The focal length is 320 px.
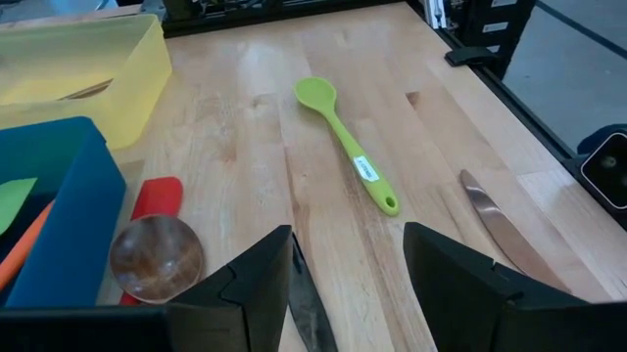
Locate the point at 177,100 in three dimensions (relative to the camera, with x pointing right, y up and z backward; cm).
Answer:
(-16.7, 9.6, -38.3)

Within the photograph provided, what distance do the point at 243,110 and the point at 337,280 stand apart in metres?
0.224

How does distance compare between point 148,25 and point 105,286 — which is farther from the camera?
point 148,25

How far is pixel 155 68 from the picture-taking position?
0.378 meters

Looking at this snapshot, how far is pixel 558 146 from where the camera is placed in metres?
0.281

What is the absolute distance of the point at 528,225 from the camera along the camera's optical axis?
231 millimetres

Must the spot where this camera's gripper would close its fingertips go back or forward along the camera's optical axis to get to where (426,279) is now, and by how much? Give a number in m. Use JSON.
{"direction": "back", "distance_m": 0.021}

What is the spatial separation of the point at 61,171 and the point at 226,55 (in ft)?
0.851

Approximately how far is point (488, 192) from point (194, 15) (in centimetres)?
49.9

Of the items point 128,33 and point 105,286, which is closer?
point 105,286

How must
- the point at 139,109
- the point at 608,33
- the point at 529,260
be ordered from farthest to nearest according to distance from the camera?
the point at 608,33 > the point at 139,109 > the point at 529,260

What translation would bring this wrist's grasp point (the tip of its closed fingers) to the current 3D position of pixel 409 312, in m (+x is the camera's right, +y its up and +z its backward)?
(0.049, -0.065, -0.089)

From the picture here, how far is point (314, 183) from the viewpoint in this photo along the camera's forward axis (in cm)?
27.6

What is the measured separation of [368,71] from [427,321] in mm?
345

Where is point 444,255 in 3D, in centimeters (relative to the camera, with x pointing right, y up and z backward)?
(3.2, -1.9, -7.8)

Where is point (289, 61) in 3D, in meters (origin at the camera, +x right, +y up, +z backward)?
(-0.035, 0.158, -0.422)

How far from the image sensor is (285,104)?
0.357m

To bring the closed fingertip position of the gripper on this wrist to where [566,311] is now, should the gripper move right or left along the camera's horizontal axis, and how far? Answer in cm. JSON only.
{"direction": "right", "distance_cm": 2.6}

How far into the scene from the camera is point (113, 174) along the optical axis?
27.0 centimetres

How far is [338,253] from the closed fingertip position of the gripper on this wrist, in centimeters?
12.6

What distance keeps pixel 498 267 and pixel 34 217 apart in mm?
351

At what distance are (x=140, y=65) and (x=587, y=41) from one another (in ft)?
8.318

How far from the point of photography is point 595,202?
0.239 meters

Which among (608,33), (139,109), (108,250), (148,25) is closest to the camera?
(108,250)

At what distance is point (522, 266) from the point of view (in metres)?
0.211

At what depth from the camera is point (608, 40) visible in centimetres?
190.2
